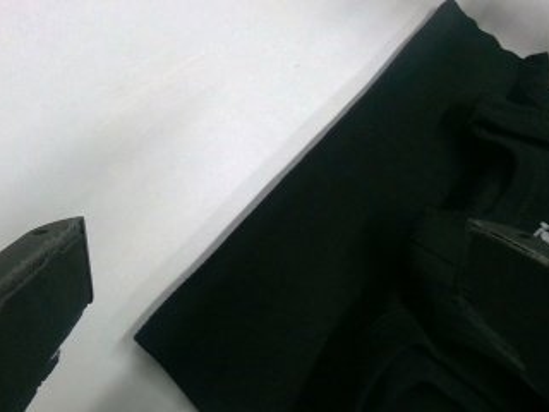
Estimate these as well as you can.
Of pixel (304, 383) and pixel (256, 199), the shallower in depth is pixel (304, 383).
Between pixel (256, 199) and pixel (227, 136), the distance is 1.6 in.
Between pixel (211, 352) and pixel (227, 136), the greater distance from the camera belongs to pixel (227, 136).
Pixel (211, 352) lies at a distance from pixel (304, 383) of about 1.6 in.
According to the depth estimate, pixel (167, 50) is 8.6 in from the camera.
